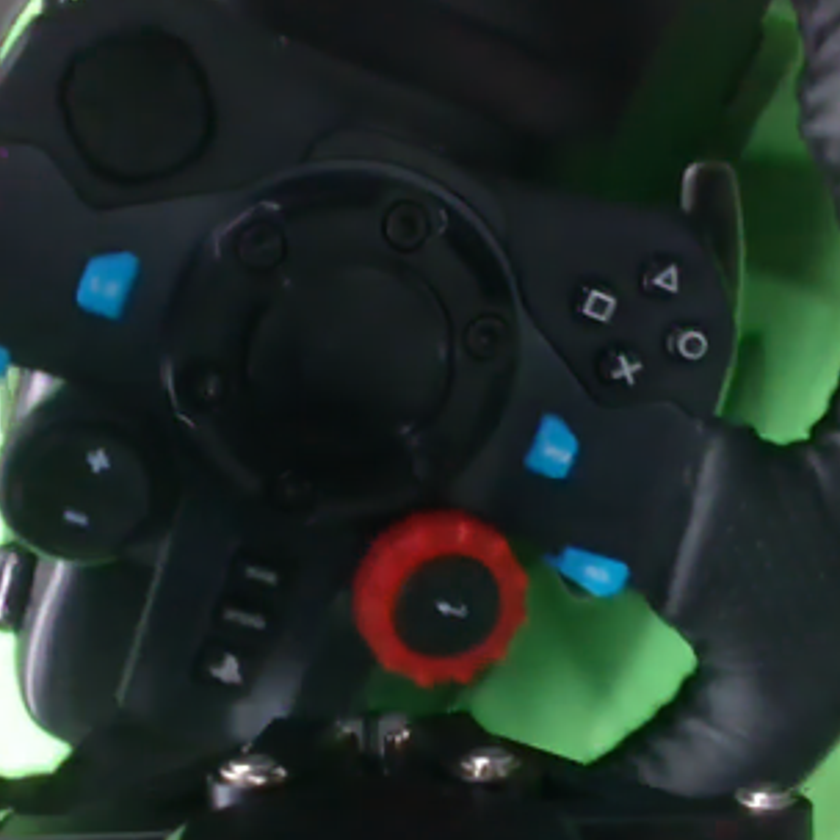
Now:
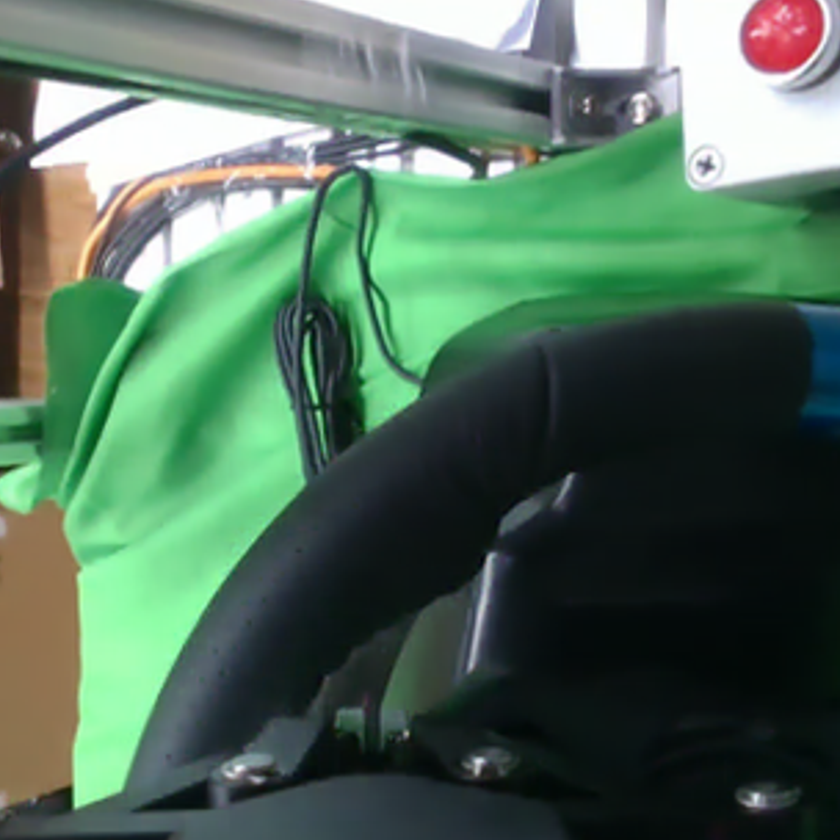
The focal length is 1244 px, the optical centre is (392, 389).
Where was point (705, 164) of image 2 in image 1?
out of view
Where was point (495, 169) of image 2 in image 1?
out of view
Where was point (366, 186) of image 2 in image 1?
out of view
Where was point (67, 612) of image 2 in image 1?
out of view
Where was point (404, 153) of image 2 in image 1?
out of view
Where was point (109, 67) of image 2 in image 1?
out of view
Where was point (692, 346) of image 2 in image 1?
out of view
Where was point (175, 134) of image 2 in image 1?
out of view
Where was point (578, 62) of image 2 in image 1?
out of view
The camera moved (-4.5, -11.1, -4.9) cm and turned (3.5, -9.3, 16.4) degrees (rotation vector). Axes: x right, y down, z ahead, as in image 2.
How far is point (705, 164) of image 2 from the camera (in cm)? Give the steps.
Match in image 1: out of view, so can't triangulate
Depth ≈ 36.5 cm
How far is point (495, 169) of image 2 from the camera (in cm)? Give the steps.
Match in image 1: out of view, so can't triangulate
Depth ≈ 50.2 cm
